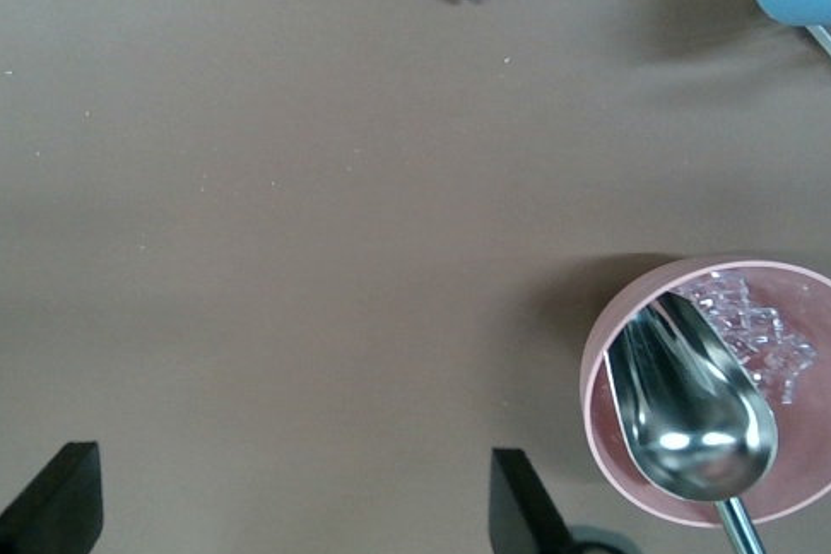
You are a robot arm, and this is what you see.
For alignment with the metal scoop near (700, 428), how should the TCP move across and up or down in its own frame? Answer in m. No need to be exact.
Right: 0.26 metres, down: 0.11 metres.

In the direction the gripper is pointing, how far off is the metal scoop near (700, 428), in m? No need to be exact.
Approx. 0.27 metres.

